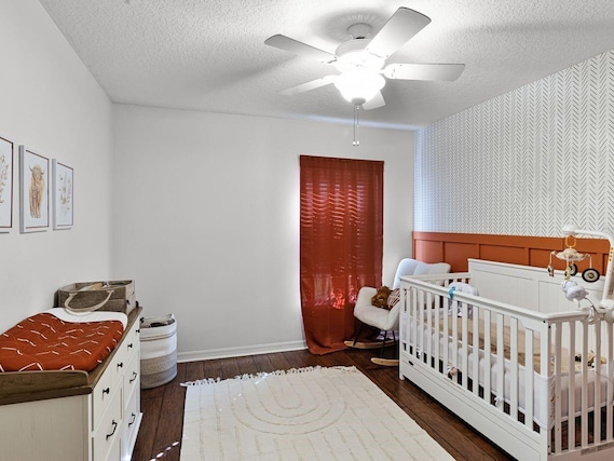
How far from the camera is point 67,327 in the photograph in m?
1.58

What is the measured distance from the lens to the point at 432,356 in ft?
9.04

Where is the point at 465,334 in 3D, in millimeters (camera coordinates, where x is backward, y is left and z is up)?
(-2259, -985, -643)

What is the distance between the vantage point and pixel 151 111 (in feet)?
10.8

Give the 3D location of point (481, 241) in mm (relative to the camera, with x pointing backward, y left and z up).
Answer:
(-3184, -1530, -94)

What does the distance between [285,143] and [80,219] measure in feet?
6.53

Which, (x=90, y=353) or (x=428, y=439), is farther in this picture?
(x=428, y=439)

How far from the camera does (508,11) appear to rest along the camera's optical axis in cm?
177

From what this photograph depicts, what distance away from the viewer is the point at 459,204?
11.4 feet

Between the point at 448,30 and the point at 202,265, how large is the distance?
2697mm

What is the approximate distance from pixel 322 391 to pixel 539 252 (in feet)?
6.27

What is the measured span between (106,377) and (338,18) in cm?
193

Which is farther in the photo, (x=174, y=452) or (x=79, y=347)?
(x=174, y=452)

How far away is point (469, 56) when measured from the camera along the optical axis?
225cm

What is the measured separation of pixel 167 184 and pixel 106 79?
0.98m

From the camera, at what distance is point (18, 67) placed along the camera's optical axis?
1.52 meters

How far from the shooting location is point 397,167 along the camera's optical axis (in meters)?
4.11

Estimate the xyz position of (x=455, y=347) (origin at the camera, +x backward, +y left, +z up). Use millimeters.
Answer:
(-2373, -971, -759)

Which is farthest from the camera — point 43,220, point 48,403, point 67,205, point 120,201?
point 120,201

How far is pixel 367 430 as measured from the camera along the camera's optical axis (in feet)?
7.38

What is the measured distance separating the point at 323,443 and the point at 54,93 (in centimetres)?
241

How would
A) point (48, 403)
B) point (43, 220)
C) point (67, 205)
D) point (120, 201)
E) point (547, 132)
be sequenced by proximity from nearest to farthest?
1. point (48, 403)
2. point (43, 220)
3. point (67, 205)
4. point (547, 132)
5. point (120, 201)
